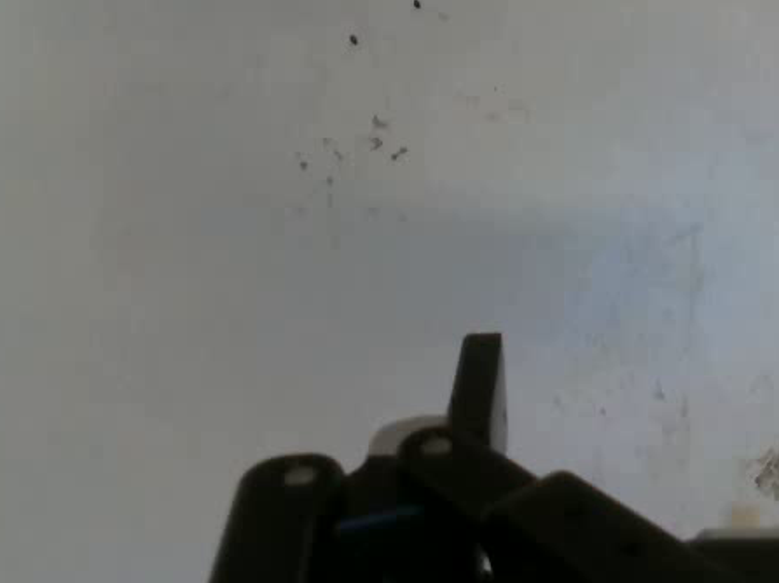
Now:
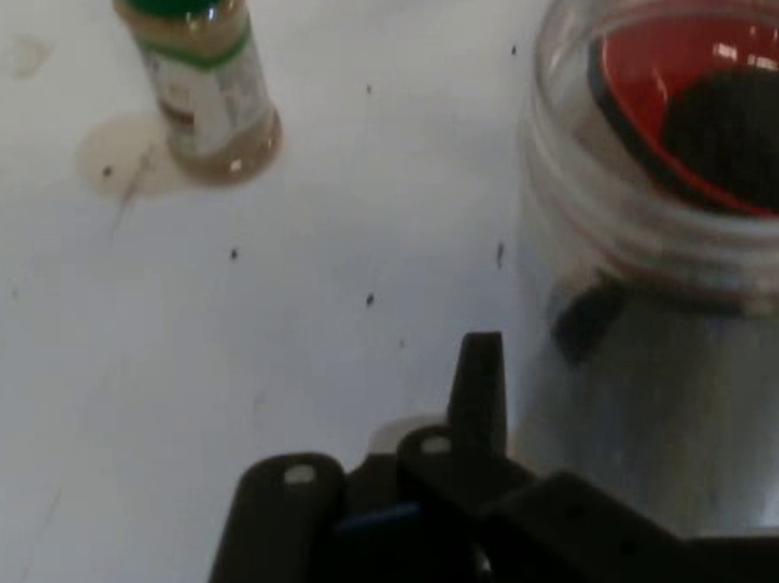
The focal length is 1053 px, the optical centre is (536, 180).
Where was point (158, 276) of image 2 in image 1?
out of view
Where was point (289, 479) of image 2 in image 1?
on the gripper
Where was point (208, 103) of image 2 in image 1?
out of view
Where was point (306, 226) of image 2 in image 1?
out of view
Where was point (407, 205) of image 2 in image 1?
out of view
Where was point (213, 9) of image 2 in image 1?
out of view
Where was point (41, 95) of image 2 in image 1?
out of view
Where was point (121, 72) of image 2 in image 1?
out of view
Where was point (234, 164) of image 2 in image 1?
out of view
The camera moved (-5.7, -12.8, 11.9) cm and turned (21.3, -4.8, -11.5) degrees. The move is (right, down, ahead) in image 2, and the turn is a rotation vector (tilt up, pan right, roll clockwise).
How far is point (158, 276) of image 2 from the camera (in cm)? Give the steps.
Match in image 1: out of view, so can't triangulate
Depth by eye ~ 34.1 cm
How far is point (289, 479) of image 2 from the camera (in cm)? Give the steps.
Match in image 1: it moves with the camera, so can't triangulate
Depth by eye ~ 12.3 cm
